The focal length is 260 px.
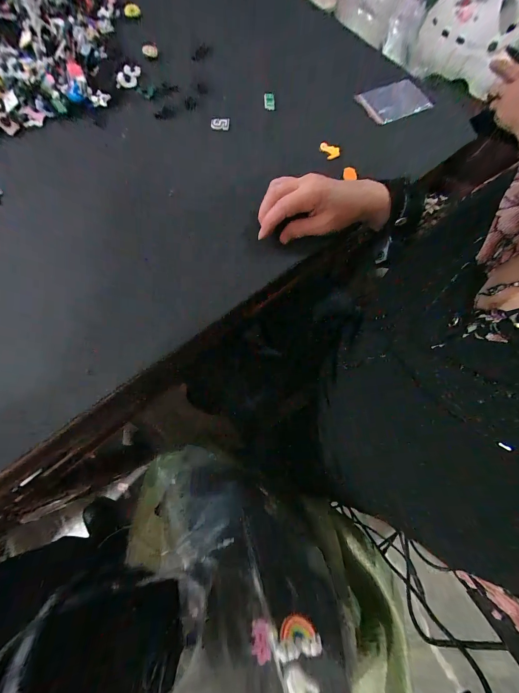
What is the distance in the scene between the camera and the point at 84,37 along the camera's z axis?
1.344 ft

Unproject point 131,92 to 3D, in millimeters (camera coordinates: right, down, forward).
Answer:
(-197, -392, 400)

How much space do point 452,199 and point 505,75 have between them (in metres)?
0.469

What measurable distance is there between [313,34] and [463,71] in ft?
1.205

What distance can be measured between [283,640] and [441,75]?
0.977m

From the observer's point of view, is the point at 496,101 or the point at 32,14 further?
the point at 496,101

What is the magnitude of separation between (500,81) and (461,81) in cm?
8.0

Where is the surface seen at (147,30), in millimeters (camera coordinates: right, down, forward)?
(-210, -589, 483)

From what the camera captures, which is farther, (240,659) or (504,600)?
(240,659)

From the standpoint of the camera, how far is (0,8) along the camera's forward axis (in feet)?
1.365

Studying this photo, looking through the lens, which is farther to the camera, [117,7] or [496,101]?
[496,101]

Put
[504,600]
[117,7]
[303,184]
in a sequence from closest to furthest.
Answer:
[504,600] → [303,184] → [117,7]

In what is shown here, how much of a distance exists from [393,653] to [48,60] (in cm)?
103.3

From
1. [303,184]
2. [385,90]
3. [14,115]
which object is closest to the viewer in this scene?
[303,184]

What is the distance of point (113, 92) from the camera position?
0.398 metres

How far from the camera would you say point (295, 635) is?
19.9cm

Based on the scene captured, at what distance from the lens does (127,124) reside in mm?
405

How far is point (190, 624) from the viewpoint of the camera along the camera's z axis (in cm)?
16.8

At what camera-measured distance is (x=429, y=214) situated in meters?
0.333

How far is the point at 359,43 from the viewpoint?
0.583m

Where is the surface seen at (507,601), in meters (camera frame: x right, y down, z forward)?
(0.146, 0.150, 0.152)

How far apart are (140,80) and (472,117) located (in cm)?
69.2

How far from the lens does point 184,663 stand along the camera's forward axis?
0.520 feet
